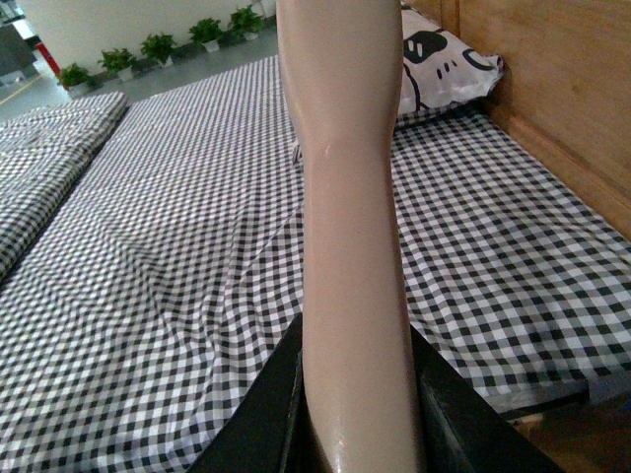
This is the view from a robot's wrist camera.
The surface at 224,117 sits 1.151 meters from the camera.
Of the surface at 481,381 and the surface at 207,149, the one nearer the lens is the surface at 481,381.
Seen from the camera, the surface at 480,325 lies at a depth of 0.434 meters.
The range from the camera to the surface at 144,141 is 1.194 meters.
